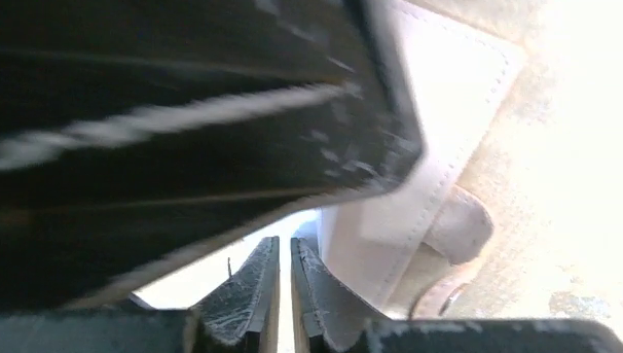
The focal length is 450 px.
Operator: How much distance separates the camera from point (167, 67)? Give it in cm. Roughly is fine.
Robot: The camera is 5 cm from point (167, 67).
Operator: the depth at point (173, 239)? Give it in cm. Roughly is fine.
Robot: Depth: 6 cm.
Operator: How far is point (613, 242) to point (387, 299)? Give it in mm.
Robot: About 70 mm apart.
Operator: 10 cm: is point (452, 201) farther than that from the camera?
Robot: Yes.
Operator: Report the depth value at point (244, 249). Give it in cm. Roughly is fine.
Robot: Looks like 18 cm.
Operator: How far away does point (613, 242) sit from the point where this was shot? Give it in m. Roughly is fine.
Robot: About 0.12 m.
